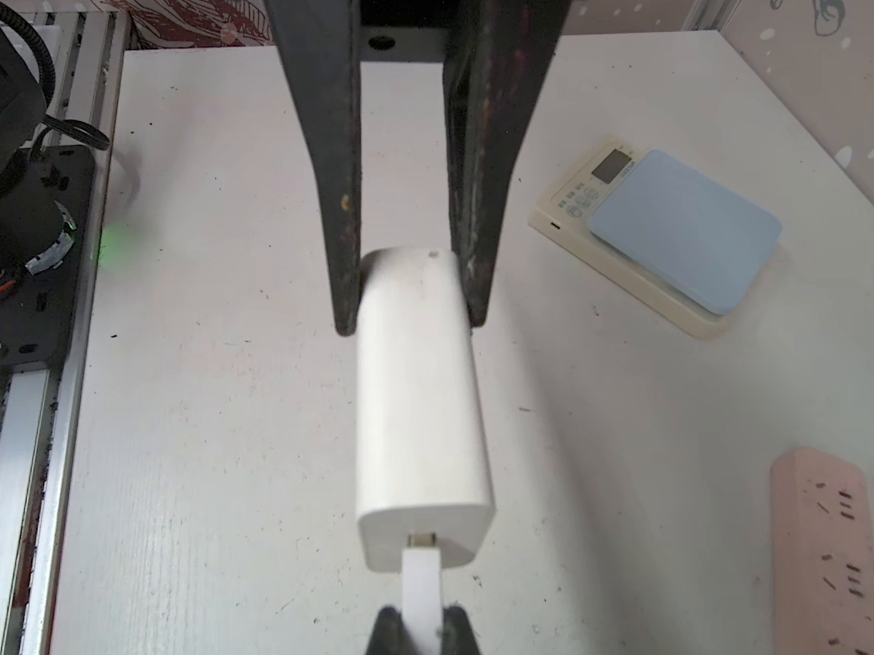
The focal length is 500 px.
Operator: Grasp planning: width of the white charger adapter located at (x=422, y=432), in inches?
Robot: 1.0 inches
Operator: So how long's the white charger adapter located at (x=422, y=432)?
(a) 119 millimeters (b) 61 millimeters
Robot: b
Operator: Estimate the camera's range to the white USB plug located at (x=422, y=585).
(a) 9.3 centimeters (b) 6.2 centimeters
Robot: a
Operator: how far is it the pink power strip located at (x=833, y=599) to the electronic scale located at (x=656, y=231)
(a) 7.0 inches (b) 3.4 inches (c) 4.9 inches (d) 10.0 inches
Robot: d
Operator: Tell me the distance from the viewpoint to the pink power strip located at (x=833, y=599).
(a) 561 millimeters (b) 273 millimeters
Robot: b
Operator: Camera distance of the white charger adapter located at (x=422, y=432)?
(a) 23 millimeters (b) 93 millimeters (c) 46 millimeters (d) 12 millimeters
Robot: b
